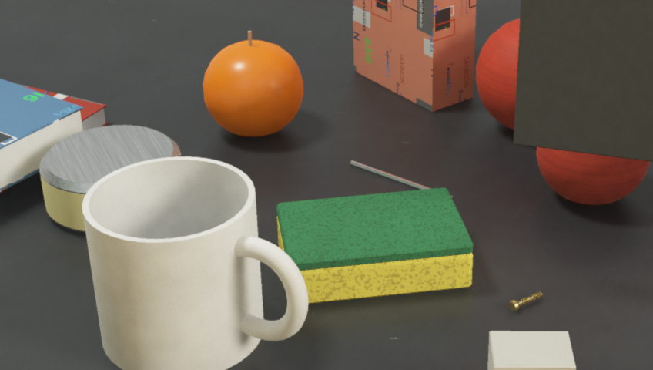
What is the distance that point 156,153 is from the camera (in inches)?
28.50

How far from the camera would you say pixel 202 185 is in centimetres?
62.4

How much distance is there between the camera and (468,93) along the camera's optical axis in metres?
0.856

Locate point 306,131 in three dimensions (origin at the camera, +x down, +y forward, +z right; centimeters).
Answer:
(-3.7, 82.2, -1.4)

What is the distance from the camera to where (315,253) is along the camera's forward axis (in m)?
0.633

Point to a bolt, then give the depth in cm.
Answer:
[516, 304], 62.7 cm

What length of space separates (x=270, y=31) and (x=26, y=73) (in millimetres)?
199

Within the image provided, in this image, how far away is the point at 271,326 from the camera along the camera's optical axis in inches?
22.87

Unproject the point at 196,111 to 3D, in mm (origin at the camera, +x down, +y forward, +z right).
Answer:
(-53, 855, -93)

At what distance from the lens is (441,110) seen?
844mm

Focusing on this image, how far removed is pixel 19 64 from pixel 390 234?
0.420 meters

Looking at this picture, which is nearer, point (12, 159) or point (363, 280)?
point (363, 280)

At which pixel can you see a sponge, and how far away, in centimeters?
[376,244], 63.8 centimeters

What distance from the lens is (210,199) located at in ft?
2.057

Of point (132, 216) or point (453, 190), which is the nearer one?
point (132, 216)

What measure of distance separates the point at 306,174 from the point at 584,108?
22.3cm

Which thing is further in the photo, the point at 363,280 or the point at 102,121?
the point at 102,121

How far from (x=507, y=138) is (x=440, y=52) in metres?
0.077

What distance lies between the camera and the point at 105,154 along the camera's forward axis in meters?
0.724
